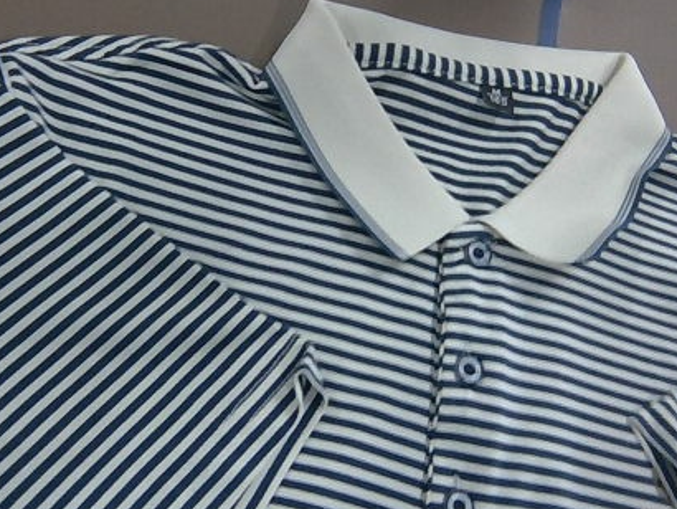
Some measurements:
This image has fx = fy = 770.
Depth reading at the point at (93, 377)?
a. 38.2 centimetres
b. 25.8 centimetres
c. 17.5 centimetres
b. 25.8 centimetres
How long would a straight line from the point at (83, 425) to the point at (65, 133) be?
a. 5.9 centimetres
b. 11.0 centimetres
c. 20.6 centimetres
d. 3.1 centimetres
b. 11.0 centimetres
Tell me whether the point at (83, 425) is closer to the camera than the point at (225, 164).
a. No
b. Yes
b. Yes
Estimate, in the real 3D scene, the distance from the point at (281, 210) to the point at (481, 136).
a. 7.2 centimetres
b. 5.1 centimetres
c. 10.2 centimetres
c. 10.2 centimetres
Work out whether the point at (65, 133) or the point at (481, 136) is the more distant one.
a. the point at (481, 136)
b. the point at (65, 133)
a. the point at (481, 136)
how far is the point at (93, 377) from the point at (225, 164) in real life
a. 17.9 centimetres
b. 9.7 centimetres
b. 9.7 centimetres
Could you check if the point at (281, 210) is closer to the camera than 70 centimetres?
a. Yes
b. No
a. Yes
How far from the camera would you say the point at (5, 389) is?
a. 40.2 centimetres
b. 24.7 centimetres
b. 24.7 centimetres
